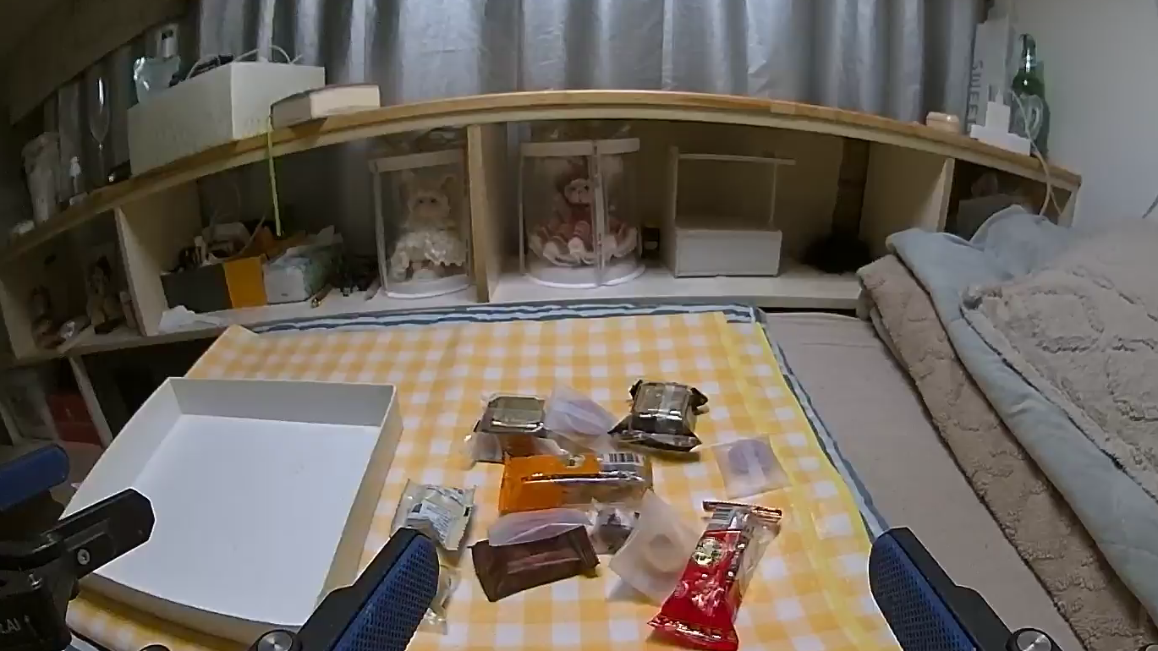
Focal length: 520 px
Query: right or left: where does the shallow white cardboard tray seen at (260, 481) have to go to get to the red packet seen at (701, 607)?
[1] left [2] right
Result: [2]
Query: Imagine the robot picked up the shallow white cardboard tray seen at (260, 481) and placed it at the white box seen at (705, 248). Would it have moved the object closer to the camera or farther from the camera?
[1] closer [2] farther
Result: [2]
Query: With the gripper camera view in mind, would the white box seen at (705, 248) be wider than 0.05 m?
[1] No [2] Yes
Result: [2]
Query: To reach the shallow white cardboard tray seen at (260, 481), which vertical direction in the picture must the red packet seen at (701, 607) travel?
[1] up [2] down
Result: [1]
Query: The shallow white cardboard tray seen at (260, 481) stays where it is. Does the white box seen at (705, 248) need to move up or down in the image to get there?
[1] down [2] up
Result: [1]
Query: Compared to the brown packet seen at (508, 568), is the red packet seen at (701, 607) more to the left or to the right in this photo?
[1] left [2] right
Result: [2]
